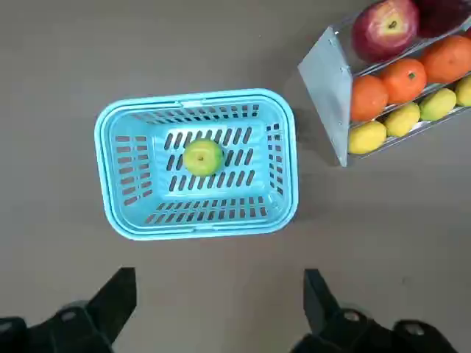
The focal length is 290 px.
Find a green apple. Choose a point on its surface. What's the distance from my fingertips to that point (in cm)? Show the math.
Where the fingertips would meet: pixel (221, 273), depth ≈ 15.6 cm
Green apple: pixel (203, 157), depth ≈ 56.8 cm
Forward = object depth - fingertip depth = 56.8 - 15.6 = 41.2 cm
Right of the fingertips ≈ -5.8 cm
Down from the fingertips ≈ -9.6 cm
Straight-line distance = √(forward² + right² + down²) = √(41.2² + (-5.8)² + (-9.6)²) = 42.7 cm
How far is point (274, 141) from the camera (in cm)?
53.4
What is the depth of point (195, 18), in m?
0.597
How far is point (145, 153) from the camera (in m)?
0.602
